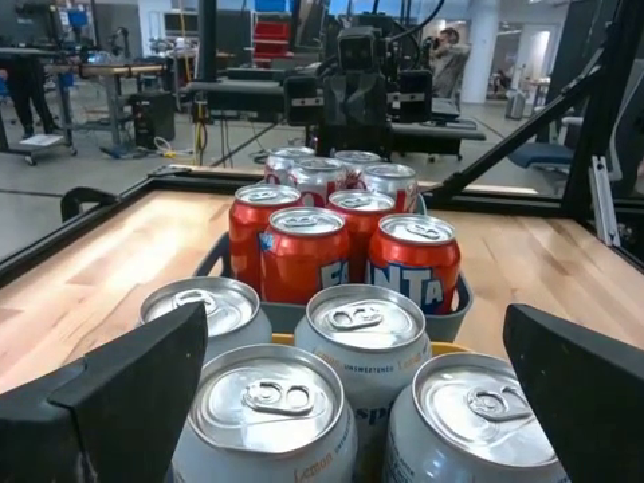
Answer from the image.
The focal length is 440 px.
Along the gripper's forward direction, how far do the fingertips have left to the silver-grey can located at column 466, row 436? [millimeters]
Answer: 19 millimeters.
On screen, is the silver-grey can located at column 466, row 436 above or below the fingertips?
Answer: Below.
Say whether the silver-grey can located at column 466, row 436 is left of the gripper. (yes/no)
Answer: No.
